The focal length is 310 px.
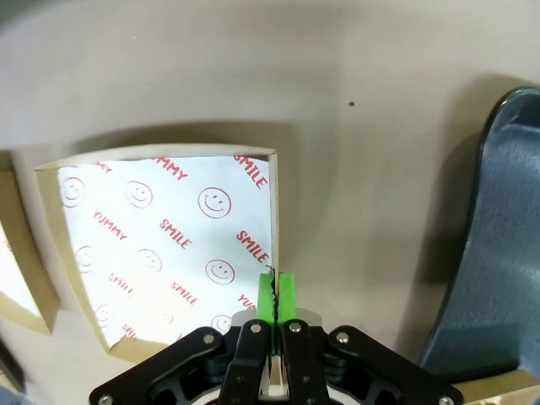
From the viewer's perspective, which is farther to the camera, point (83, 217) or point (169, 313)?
point (169, 313)

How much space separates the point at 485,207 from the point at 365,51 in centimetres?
10.3

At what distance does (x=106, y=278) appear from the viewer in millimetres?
172

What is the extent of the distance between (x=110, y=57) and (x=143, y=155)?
5.9 centimetres

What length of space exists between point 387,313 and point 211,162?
13.9 cm

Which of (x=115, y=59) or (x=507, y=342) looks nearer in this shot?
(x=115, y=59)

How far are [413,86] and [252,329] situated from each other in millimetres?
125

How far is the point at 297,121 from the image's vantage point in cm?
13.8

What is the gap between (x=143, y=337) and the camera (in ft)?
0.63

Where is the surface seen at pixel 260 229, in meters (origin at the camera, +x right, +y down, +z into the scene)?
(-0.005, 0.009, 0.150)

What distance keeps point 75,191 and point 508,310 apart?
0.29m

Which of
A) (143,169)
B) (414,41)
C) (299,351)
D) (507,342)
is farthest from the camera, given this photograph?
(507,342)

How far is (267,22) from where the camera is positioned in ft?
0.40

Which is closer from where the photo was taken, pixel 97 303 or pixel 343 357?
pixel 343 357

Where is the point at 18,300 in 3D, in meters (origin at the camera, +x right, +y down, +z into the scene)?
(-0.248, 0.089, 0.218)

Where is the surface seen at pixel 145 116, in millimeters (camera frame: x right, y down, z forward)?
(-65, -48, 144)

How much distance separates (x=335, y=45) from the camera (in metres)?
0.12

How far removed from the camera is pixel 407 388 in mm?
70

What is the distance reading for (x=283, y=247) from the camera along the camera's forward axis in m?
0.17

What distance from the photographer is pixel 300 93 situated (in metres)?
0.13

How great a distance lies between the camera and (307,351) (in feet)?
0.29

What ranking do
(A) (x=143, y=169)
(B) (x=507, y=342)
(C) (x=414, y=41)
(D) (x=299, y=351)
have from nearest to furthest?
(D) (x=299, y=351) → (C) (x=414, y=41) → (A) (x=143, y=169) → (B) (x=507, y=342)
